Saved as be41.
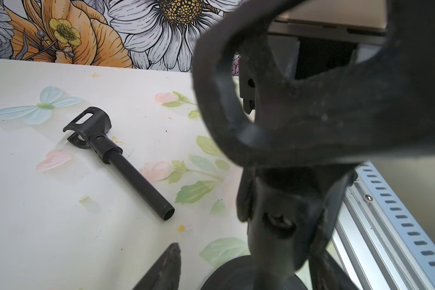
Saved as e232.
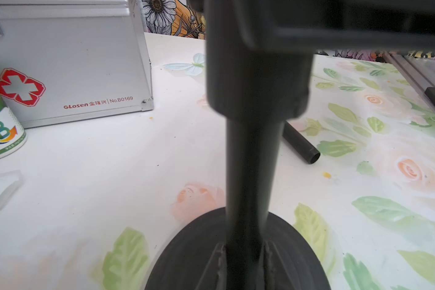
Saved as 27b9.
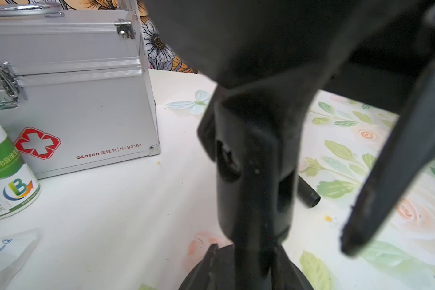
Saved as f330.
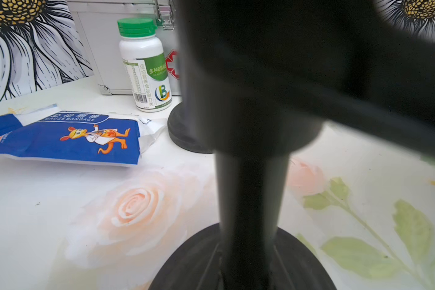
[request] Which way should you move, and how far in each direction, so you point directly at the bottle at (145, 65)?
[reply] The offset is 129 mm left and 47 mm up.
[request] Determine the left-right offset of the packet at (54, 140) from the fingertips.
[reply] Close to 178 mm left.
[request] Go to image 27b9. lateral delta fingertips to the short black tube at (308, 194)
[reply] 71 mm right, more or less.
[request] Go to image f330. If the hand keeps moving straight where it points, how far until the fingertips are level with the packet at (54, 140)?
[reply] Something like 107 mm.
